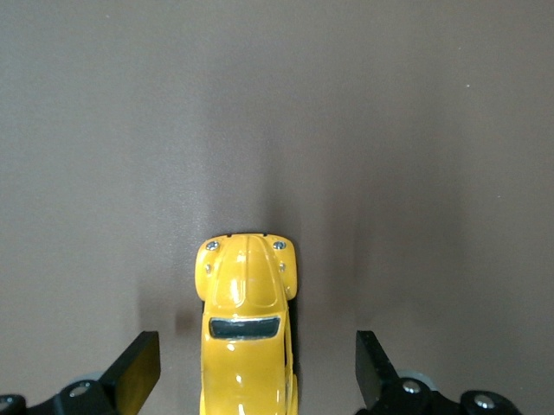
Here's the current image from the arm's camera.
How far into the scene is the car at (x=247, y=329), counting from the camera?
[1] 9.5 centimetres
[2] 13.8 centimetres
2
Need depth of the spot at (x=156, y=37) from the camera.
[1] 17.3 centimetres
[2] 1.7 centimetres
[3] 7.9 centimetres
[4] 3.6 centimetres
1
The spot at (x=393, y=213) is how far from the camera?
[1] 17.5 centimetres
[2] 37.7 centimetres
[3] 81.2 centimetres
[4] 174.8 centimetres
1
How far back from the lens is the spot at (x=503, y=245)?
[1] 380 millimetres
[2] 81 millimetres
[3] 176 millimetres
3
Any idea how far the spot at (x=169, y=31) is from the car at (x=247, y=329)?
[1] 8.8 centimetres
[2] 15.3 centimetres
2
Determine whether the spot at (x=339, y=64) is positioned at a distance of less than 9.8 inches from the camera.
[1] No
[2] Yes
2
